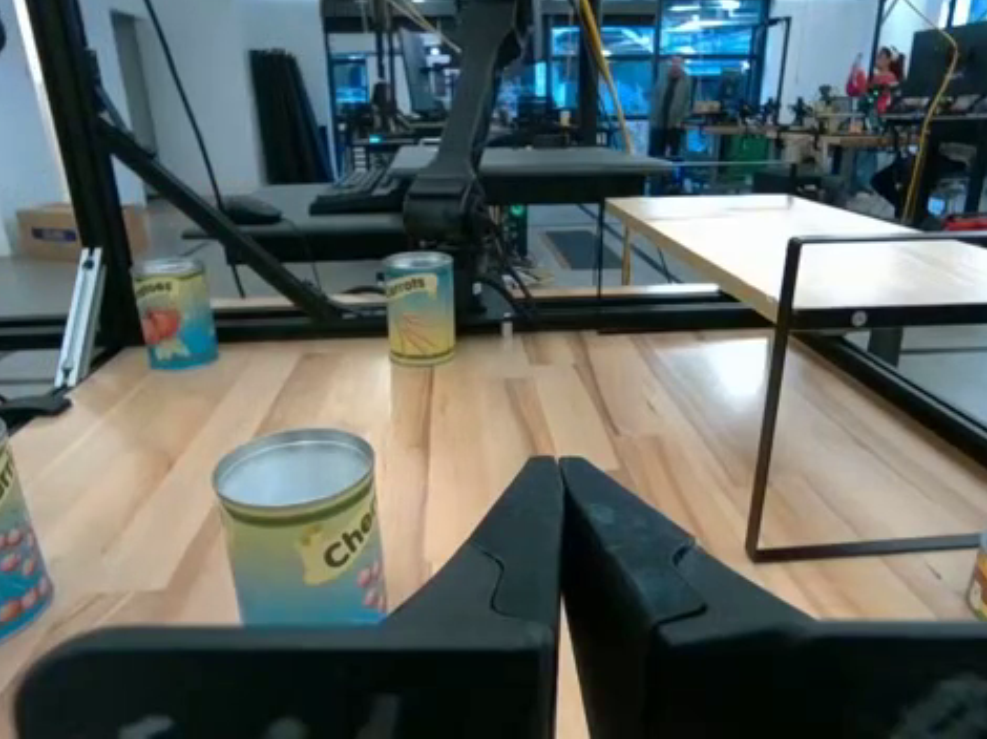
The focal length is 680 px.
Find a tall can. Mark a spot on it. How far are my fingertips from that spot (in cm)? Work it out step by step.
Where the fingertips would meet: pixel (564, 483), depth ≈ 10.9 cm
Tall can: pixel (175, 311), depth ≈ 64.4 cm
Forward = object depth - fingertip depth = 64.4 - 10.9 = 53.5 cm
Right of the fingertips ≈ -31.8 cm
Down from the fingertips ≈ -7.1 cm
Distance = √(forward² + right² + down²) = √(53.5² + (-31.8)² + (-7.1)²) = 62.6 cm
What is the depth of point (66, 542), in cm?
40.2
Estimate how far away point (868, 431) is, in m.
0.523
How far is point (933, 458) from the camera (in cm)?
48.0
